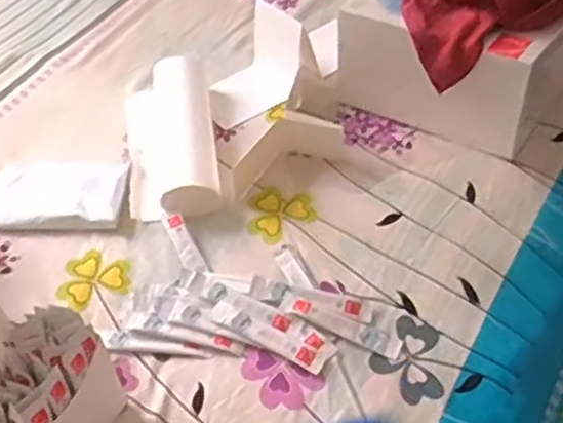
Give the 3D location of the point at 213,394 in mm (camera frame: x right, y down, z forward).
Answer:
(-50, 135, 539)

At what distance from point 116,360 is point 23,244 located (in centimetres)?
15.8

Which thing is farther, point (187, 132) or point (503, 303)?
point (187, 132)

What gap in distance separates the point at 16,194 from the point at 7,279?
0.11 meters

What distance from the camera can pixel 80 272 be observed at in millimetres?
633

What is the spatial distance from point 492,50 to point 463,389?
0.29 meters

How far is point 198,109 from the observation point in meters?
0.74

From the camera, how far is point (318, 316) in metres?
0.57

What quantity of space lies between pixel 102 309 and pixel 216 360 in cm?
10.9

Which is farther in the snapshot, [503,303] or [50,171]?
[50,171]

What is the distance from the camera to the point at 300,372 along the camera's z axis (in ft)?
1.79

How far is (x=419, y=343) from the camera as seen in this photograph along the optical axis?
0.56 metres

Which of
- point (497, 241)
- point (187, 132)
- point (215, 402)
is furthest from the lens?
point (187, 132)

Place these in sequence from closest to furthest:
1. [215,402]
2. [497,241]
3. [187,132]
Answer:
[215,402] → [497,241] → [187,132]

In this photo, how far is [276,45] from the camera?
76.6 cm

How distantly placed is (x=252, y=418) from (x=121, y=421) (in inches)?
3.71

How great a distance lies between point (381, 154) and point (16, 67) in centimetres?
42.5

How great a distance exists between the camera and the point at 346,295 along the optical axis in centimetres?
59.3

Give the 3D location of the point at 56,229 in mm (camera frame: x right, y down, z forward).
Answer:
(-198, 17, 664)

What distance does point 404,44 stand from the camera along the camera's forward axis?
67.3cm

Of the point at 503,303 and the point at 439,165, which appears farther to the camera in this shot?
the point at 439,165

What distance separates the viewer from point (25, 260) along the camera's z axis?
2.109ft

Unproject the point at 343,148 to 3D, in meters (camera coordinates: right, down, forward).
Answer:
(0.059, -0.059, 0.713)
